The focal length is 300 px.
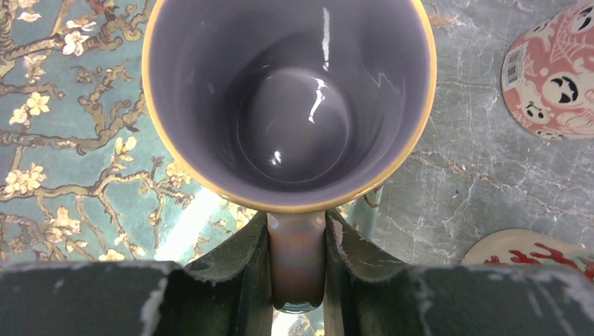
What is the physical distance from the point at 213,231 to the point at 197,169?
0.13 meters

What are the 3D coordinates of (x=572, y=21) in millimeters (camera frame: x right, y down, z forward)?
(152, -83, 168)

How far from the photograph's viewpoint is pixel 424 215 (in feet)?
0.71

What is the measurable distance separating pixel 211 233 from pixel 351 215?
0.10 meters

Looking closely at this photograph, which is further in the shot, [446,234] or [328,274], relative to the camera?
[446,234]

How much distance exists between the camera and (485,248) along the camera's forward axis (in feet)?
0.68

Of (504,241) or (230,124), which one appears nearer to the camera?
(230,124)

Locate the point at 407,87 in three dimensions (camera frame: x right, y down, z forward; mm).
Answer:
(36, -28, 103)

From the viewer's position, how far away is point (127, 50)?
19.9 cm

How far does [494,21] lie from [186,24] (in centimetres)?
22.2

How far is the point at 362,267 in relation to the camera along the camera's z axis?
0.07 metres

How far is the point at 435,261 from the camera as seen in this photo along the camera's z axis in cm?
21.7

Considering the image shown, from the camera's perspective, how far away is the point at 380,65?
0.12 meters

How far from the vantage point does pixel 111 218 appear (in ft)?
0.65

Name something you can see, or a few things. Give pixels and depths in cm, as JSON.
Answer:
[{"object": "dark mug", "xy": [287, 105], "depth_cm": 14.9}, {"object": "tray", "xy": [63, 154], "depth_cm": 19.7}, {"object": "pink patterned mug", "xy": [550, 77], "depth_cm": 17.8}]

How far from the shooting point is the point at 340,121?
0.15 meters

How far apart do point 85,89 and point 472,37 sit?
27.0 cm

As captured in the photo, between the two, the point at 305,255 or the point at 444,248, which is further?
the point at 444,248
